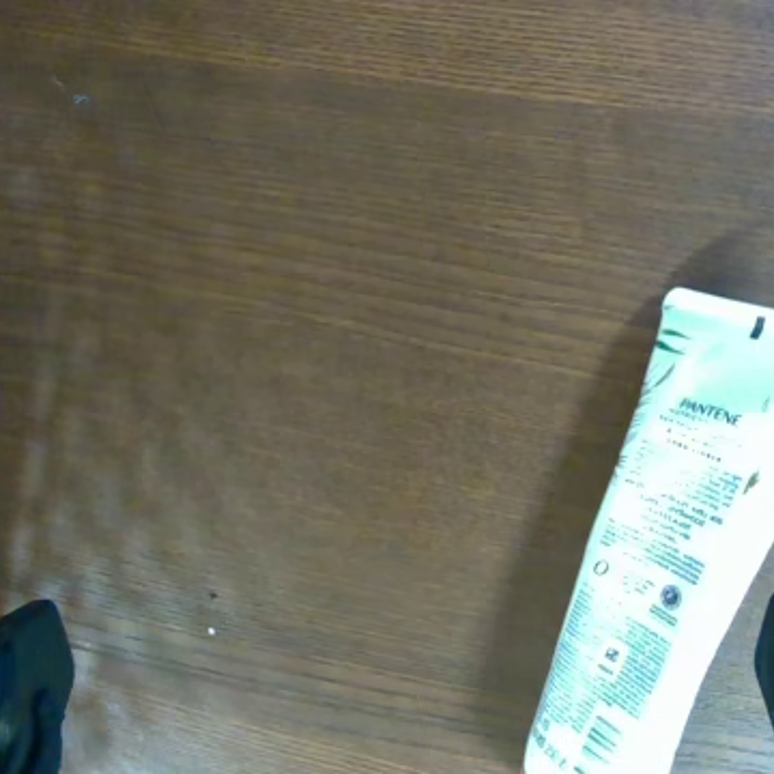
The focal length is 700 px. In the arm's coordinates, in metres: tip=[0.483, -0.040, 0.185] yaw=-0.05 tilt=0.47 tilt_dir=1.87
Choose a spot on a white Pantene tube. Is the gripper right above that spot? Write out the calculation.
White Pantene tube: at (757, 373)
Where the gripper would land: (496, 462)
Offset right in the image ≈ 0.089 m
Offset up in the image ≈ 0.038 m
Image right, in the arm's axes = (cos(yaw), sin(yaw)) = (cos(-0.05), sin(-0.05)) = (0.999, -0.050)
Image up, in the arm's axes = (-sin(yaw), cos(yaw)) = (0.050, 0.999)
Move = offset right * image right + offset up * image up = 0.089 * (0.999, -0.050) + 0.038 * (0.050, 0.999) = (0.091, 0.034) m
Goal = tip + move = (0.483, -0.040) + (0.091, 0.034) = (0.574, -0.006) m
Distance to move = sqrt(0.091^2 + 0.034^2) = 0.097 m
Lined up (within 0.02 m)? 0.097 >= 0.02, so no
